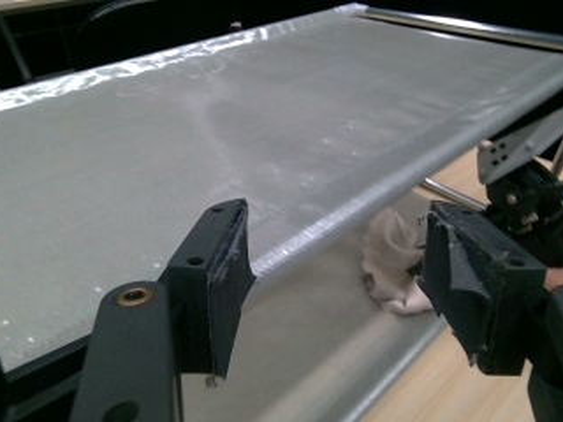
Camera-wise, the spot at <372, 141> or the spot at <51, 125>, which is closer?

The spot at <372, 141>

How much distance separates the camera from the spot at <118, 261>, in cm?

About 16.4 cm

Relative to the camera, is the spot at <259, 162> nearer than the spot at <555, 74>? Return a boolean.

True

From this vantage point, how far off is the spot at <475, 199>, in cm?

About 44.4 cm

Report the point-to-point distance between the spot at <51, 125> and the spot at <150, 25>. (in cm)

About 91.5 cm

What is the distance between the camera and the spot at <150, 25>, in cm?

About 104.3 cm

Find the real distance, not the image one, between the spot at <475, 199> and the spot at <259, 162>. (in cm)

About 33.8 cm

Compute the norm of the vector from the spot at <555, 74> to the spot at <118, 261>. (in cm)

About 30.1 cm

